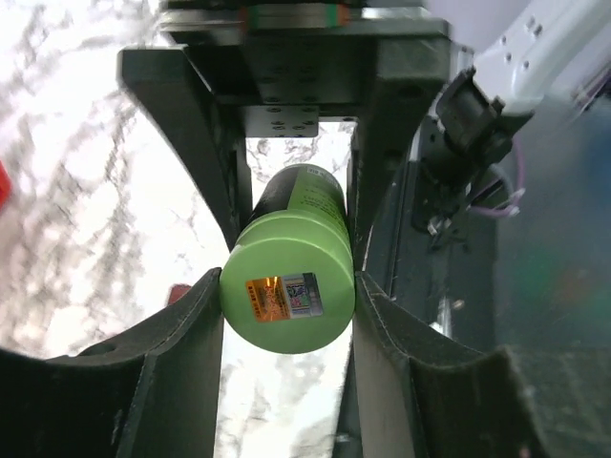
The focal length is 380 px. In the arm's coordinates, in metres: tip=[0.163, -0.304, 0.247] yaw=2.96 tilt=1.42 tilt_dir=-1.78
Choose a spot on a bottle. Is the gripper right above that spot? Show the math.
Bottle: at (287, 276)
Where the gripper would land: (292, 280)
Error right in the picture ~ -0.005 m
Error up in the picture ~ -0.007 m
Picture right, in the arm's axes = (cos(yaw), sin(yaw)) = (cos(2.96), sin(2.96)) = (-0.984, 0.181)
Picture up, in the arm's axes = (-sin(yaw), cos(yaw)) = (-0.181, -0.984)
Move = error right * picture right + error up * picture up = -0.005 * (-0.984, 0.181) + (-0.007) * (-0.181, -0.984) = (0.006, 0.006) m
Target = tip + move = (0.163, -0.304) + (0.006, 0.006) = (0.169, -0.298) m
Distance to move = sqrt(0.006**2 + 0.006**2) = 0.008 m
Lined up (within 0.02 m)? 0.008 < 0.02, so yes
